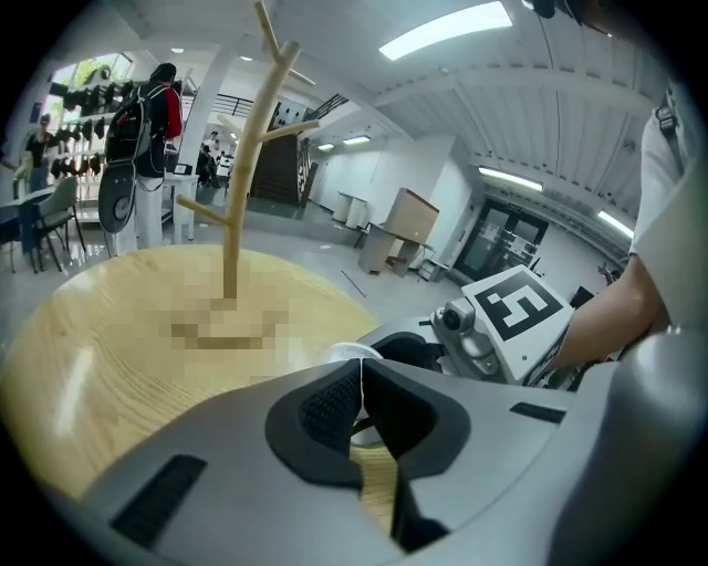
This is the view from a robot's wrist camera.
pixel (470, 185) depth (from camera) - 327.2 cm
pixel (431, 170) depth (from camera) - 275.7 cm
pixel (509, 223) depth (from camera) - 372.3 cm
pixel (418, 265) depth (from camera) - 373.6 cm
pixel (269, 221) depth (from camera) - 259.6 cm
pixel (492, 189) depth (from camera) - 356.1 cm
